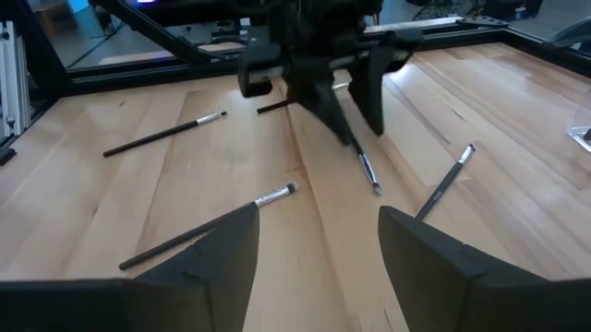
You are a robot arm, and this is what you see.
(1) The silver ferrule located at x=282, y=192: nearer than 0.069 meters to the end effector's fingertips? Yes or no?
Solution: No
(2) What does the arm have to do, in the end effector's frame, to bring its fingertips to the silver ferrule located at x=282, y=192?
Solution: Left 0.020 meters, down 0.053 meters, forward 0.133 meters
